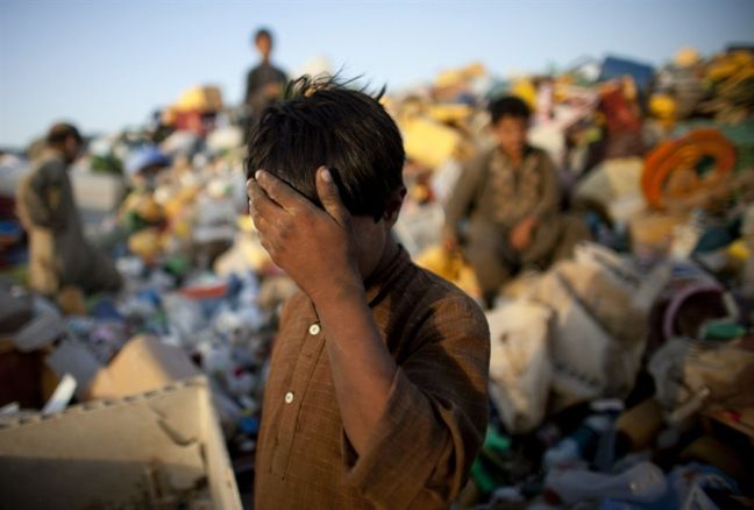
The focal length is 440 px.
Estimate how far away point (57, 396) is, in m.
2.16
